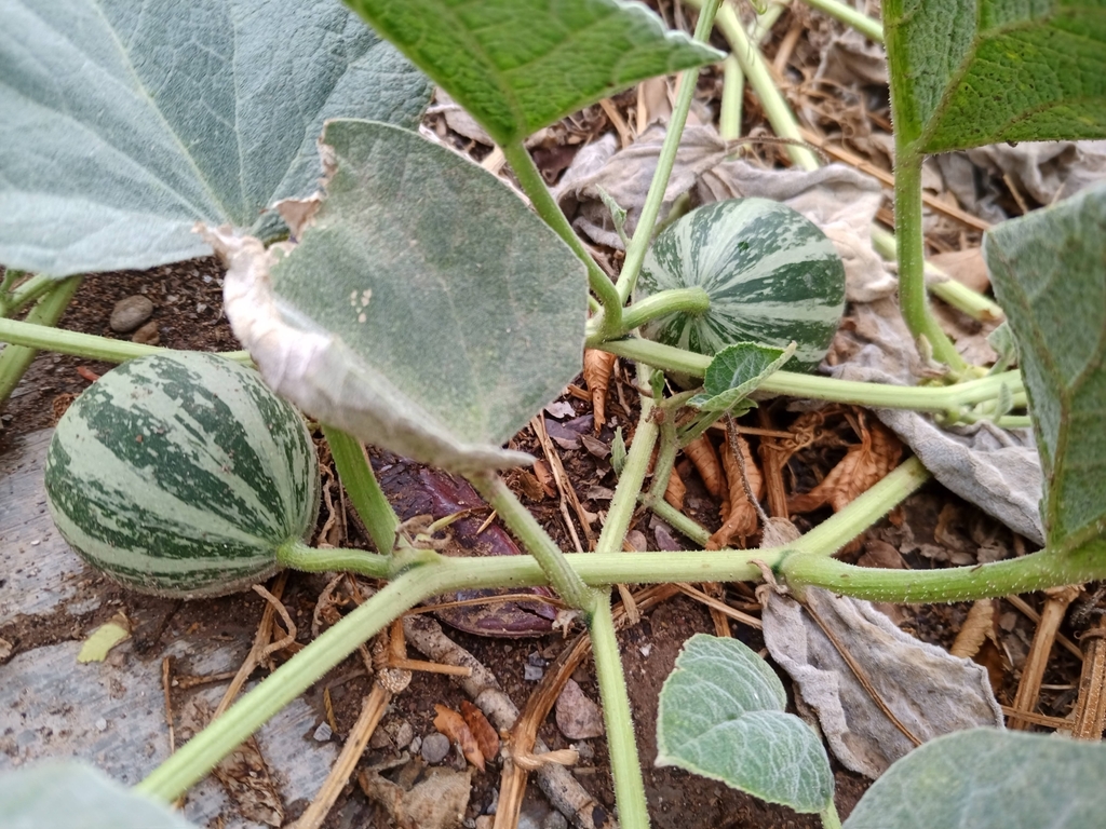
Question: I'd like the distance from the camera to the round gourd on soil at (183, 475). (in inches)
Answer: 11.8 in.

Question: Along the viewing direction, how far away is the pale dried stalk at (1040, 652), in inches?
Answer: 14.9 in.

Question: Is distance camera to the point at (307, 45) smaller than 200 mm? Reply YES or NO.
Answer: NO.

